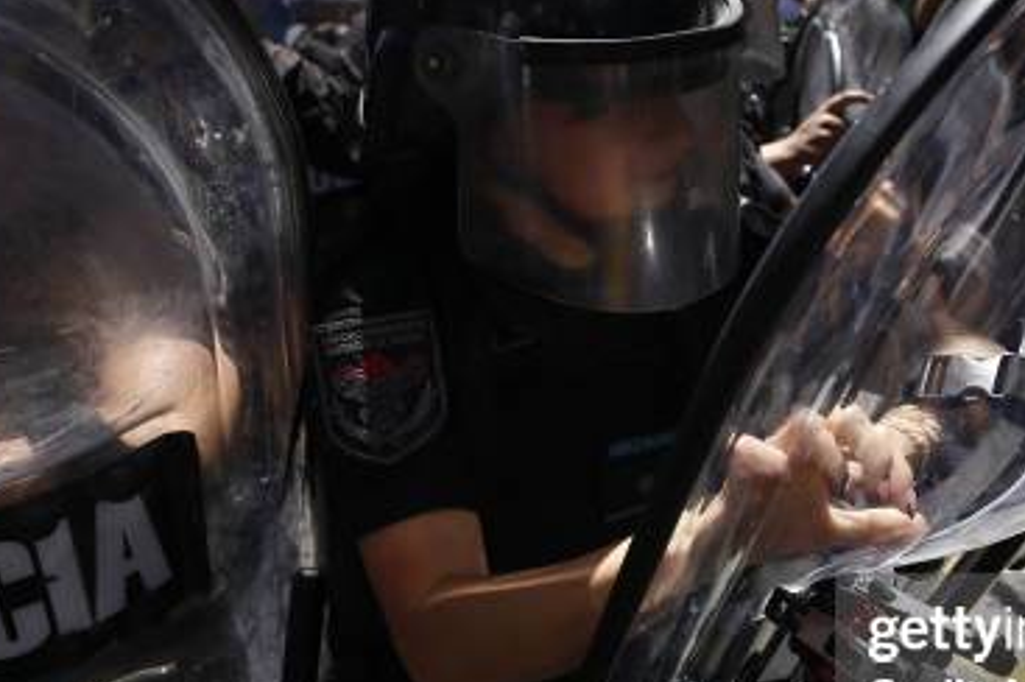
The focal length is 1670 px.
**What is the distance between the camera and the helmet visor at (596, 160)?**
1.25 m

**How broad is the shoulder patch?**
0.09 m

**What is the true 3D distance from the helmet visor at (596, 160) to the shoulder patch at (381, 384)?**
0.23 m

